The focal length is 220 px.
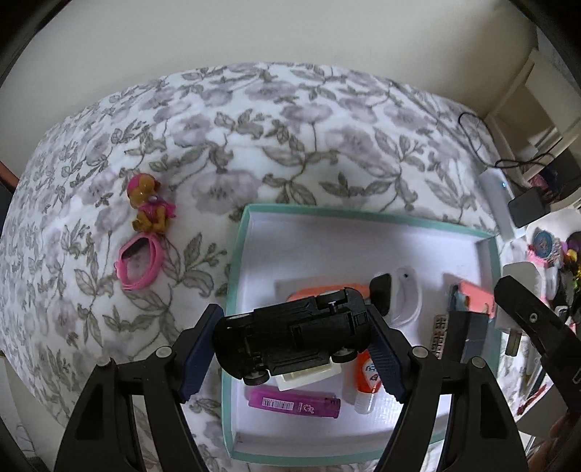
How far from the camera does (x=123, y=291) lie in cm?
19.4

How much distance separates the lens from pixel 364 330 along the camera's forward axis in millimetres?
93

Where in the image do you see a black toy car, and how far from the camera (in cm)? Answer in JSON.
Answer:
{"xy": [294, 338], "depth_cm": 9.1}

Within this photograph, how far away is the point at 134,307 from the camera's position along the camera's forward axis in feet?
0.624

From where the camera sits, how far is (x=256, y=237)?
210 millimetres

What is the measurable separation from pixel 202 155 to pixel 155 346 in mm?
219

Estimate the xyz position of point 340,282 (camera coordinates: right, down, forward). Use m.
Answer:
(0.046, 0.031, 0.200)

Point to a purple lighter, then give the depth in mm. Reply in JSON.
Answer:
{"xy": [294, 403], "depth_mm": 159}

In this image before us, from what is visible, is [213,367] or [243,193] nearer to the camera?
[213,367]

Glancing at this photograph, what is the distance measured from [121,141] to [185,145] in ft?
0.490

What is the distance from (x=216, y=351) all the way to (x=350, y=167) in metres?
0.225

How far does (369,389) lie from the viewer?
0.507 ft

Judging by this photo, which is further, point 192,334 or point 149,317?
point 149,317

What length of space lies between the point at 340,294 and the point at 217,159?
213mm

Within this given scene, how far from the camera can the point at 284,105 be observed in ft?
0.871

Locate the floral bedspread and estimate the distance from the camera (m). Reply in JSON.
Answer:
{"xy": [291, 145], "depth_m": 0.244}

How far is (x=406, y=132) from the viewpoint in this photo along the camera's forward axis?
26.0 cm

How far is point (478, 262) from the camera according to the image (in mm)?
208

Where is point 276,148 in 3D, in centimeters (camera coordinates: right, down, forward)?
(-1.5, -11.7, 24.1)
